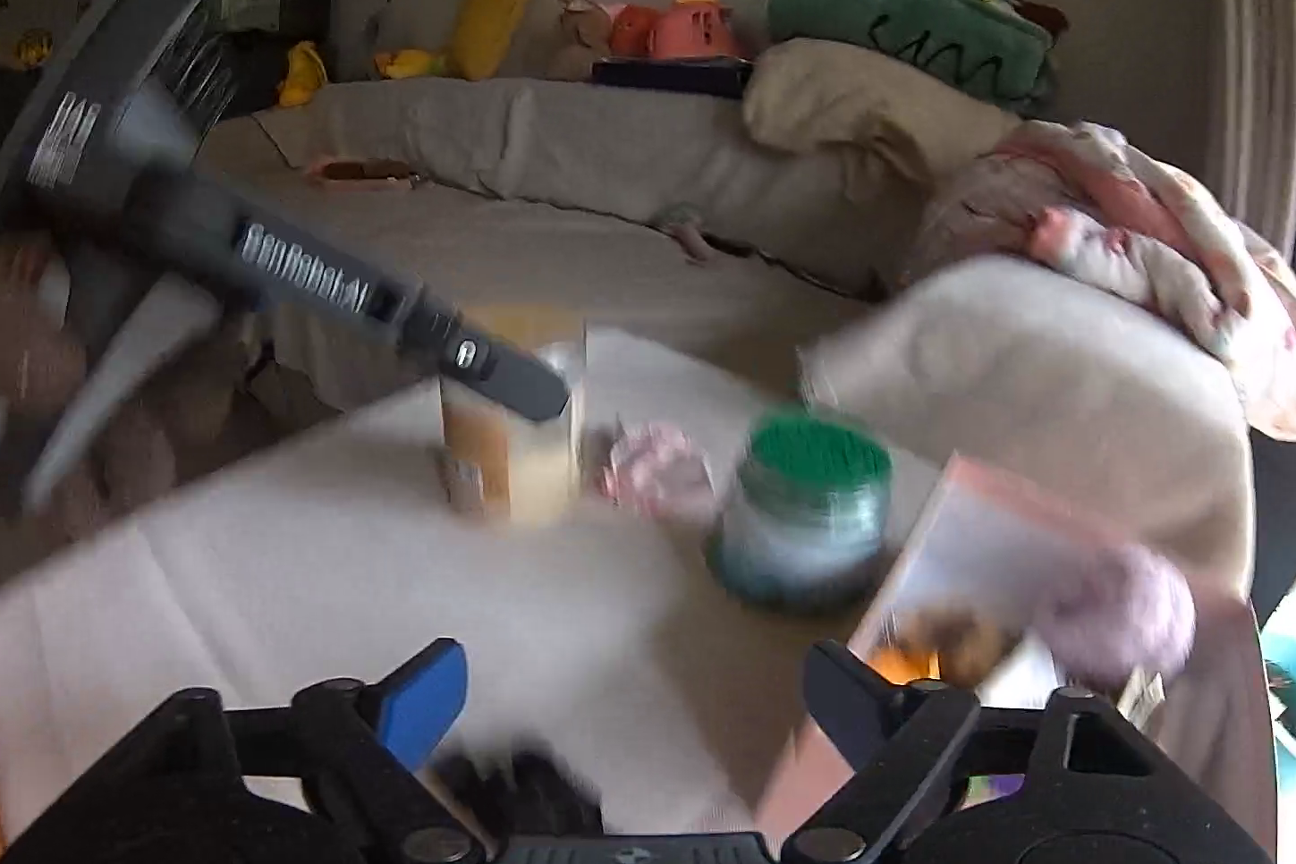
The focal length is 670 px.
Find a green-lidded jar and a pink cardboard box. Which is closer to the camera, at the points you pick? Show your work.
Green-lidded jar: at (800, 527), depth ≈ 26.8 cm
Pink cardboard box: at (988, 543), depth ≈ 31.9 cm
Depths: 26.8 < 31.9
Closer: green-lidded jar
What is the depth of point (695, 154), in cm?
107.9
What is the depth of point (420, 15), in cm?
163.7
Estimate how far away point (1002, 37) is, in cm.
67.1
